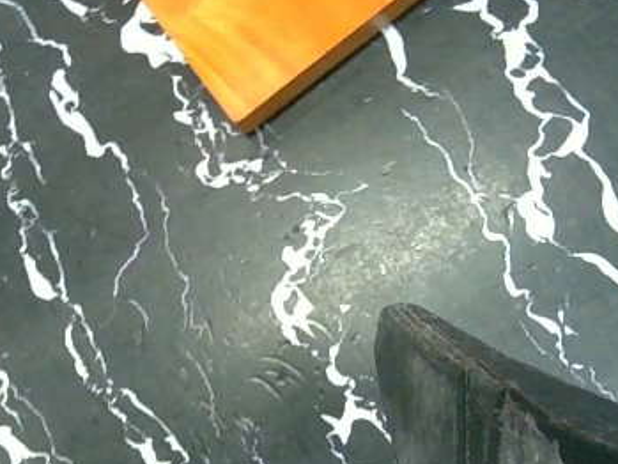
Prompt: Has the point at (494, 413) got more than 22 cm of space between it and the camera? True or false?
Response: False

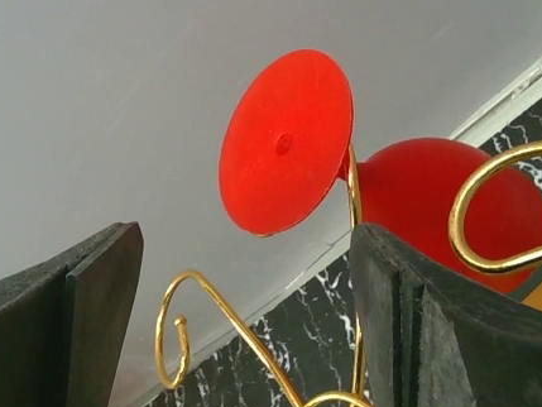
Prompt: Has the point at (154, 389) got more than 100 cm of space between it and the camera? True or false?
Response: False

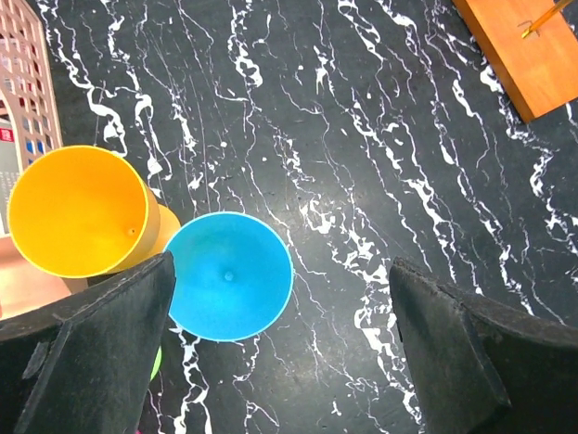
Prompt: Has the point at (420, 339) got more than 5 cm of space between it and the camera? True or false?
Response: True

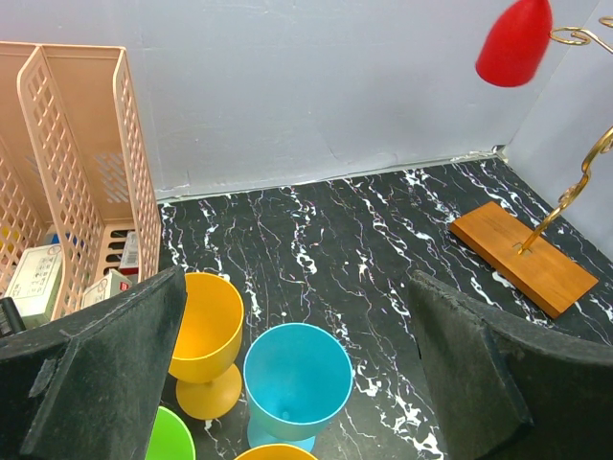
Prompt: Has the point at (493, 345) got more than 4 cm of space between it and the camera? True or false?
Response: True

